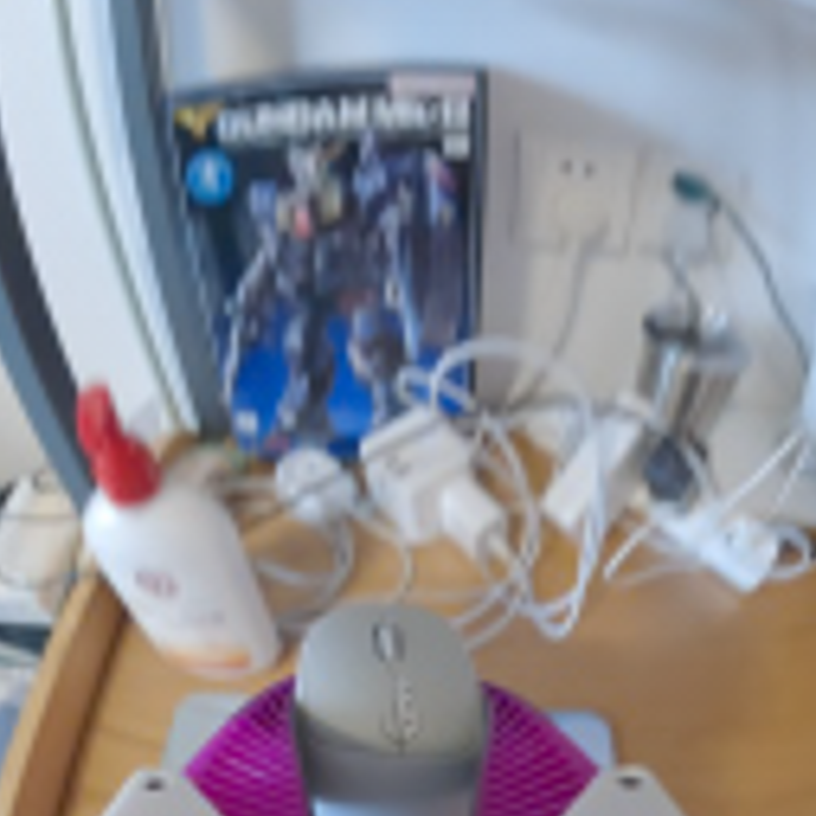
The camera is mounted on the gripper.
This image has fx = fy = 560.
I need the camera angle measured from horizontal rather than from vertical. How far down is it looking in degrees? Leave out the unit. 37
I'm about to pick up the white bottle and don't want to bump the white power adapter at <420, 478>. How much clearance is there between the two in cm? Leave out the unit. 11.6
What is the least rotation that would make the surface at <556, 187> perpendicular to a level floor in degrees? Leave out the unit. 10
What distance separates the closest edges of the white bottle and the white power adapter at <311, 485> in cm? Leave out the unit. 8.1
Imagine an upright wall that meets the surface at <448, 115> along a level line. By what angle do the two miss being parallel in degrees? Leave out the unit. 0
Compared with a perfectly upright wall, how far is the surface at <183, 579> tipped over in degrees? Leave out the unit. 1
